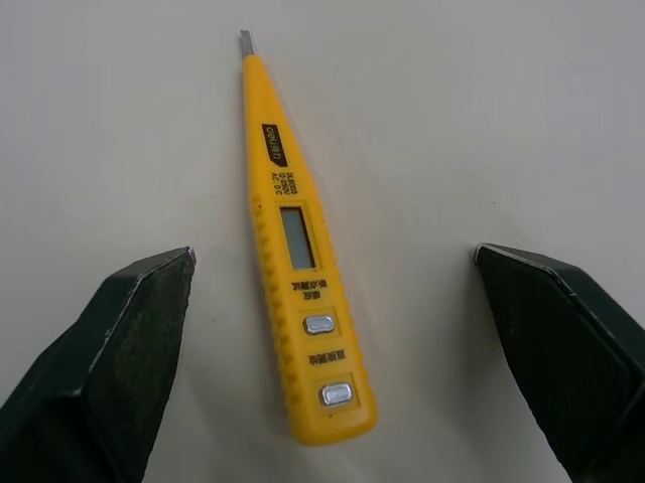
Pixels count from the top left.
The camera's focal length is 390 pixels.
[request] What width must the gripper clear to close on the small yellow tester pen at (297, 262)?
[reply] About 0.017m
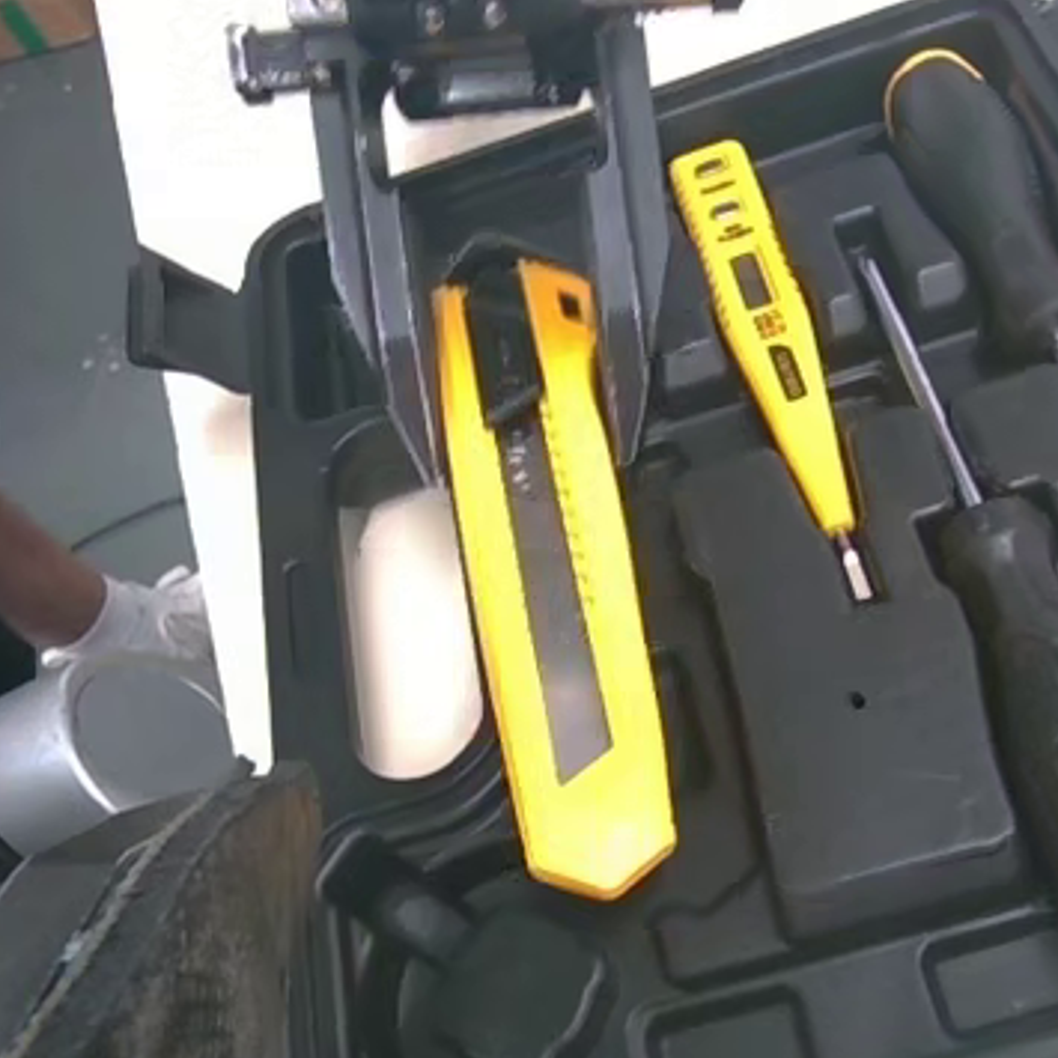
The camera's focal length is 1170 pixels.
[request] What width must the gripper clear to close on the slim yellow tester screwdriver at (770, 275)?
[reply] About 0.015m
